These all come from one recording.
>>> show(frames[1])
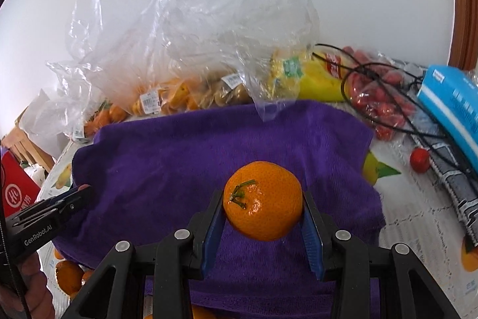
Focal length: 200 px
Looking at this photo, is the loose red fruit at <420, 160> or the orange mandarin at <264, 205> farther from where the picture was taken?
The loose red fruit, I'd say.
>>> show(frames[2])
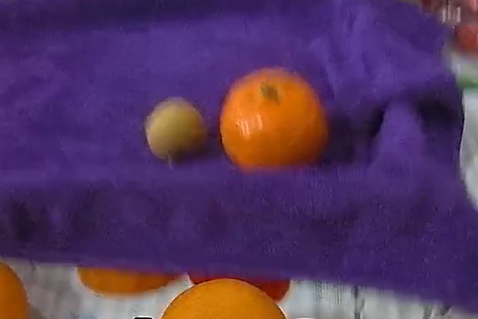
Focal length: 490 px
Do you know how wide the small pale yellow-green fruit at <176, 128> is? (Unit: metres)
It's about 0.026 m across.
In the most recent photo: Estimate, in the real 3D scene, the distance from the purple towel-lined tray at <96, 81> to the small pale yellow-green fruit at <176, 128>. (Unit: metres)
roughly 0.095 m
